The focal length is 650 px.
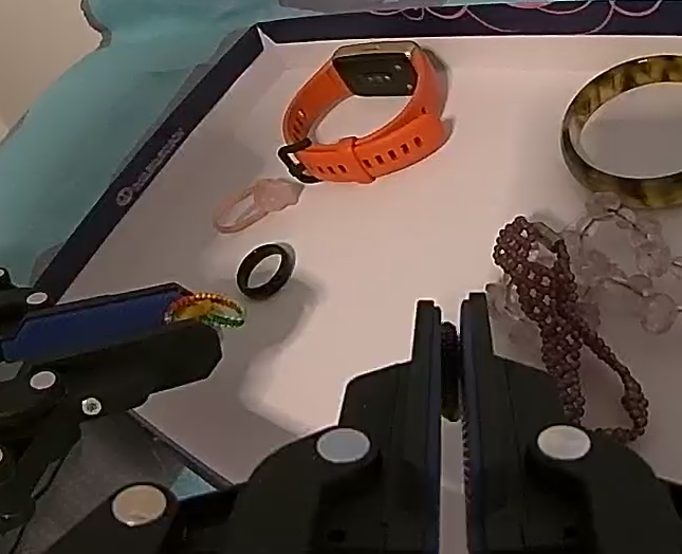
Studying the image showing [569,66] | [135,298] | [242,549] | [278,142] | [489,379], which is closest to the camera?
[242,549]

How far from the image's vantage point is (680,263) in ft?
0.480

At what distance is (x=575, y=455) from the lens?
7.8 cm

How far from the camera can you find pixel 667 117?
7.26 inches

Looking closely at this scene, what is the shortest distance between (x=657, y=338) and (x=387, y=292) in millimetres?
85

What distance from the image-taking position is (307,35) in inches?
11.66

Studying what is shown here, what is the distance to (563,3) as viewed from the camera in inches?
7.85

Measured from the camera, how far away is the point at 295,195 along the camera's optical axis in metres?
0.253

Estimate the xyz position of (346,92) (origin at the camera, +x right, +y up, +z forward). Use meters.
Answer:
(0.001, 0.080, 0.276)

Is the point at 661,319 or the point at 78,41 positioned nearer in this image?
the point at 661,319

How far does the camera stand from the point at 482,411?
89mm

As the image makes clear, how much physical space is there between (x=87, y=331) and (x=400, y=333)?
0.091 meters

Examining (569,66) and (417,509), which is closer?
(417,509)

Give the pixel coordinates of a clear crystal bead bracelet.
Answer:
(658,275)

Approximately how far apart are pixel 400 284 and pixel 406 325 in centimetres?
1.6

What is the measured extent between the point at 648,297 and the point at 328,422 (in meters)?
0.096

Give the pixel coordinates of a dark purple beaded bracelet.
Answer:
(563, 328)

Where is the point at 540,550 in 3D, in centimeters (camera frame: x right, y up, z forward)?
(2.2, -3.4, 7.0)

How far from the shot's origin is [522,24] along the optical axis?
217mm
